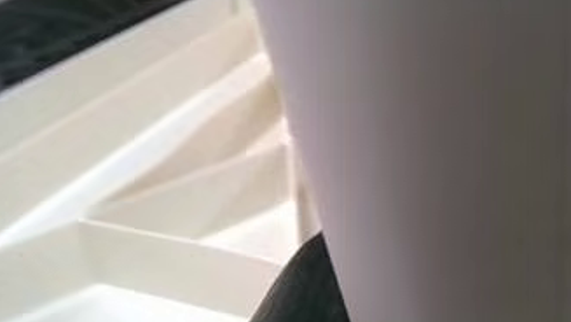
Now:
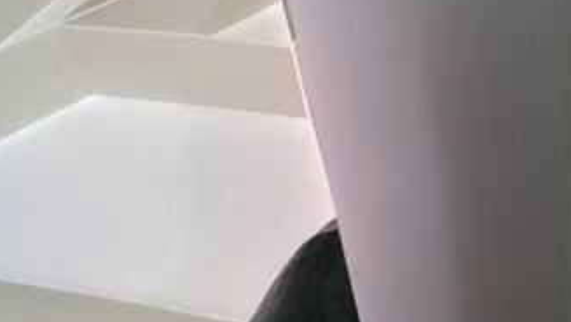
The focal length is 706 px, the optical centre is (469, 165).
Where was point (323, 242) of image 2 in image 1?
on the gripper
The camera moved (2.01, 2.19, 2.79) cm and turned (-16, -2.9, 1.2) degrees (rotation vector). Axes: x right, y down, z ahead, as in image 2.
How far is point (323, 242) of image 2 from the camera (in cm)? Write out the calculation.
In image 1: it moves with the camera, so can't triangulate
Depth ≈ 7.0 cm
